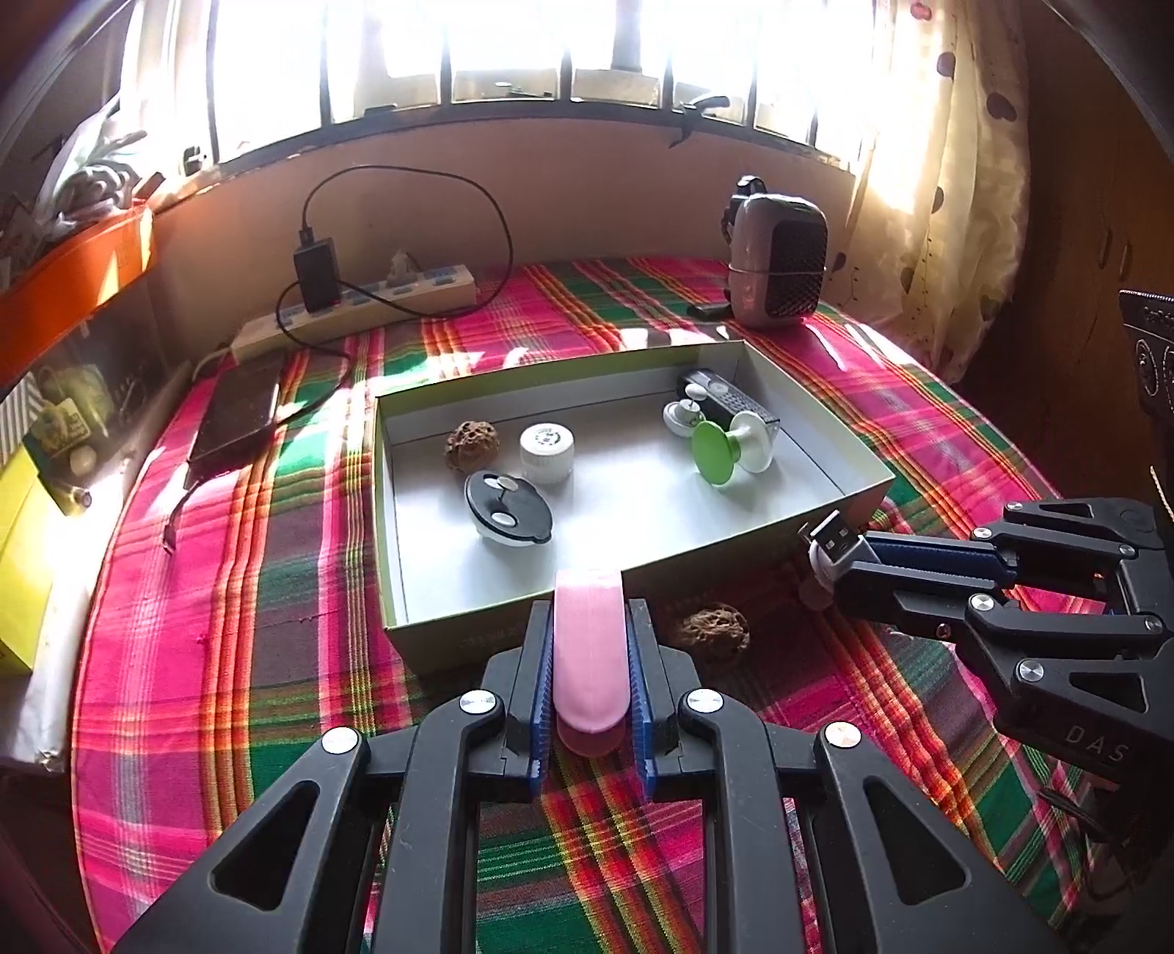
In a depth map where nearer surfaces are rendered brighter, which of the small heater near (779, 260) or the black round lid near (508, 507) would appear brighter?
The black round lid.
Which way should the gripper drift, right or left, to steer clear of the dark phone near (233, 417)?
Right.
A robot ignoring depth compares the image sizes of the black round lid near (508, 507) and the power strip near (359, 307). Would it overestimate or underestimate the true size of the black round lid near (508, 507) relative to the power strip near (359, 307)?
Overestimate.
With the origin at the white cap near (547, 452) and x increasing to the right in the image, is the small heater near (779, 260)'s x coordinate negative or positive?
Positive.
